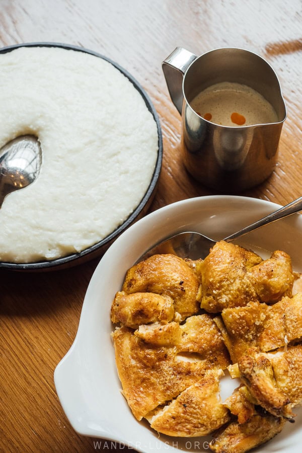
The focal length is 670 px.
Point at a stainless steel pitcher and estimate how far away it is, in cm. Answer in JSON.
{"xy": [221, 142], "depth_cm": 49.1}
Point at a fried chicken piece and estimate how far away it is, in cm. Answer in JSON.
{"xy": [151, 371], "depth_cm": 47.0}
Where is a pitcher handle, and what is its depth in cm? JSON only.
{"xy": [176, 73], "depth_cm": 51.7}
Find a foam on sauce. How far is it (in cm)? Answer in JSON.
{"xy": [233, 105], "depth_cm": 53.7}
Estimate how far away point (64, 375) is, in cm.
46.5
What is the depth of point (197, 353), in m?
0.480
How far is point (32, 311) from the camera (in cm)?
52.9
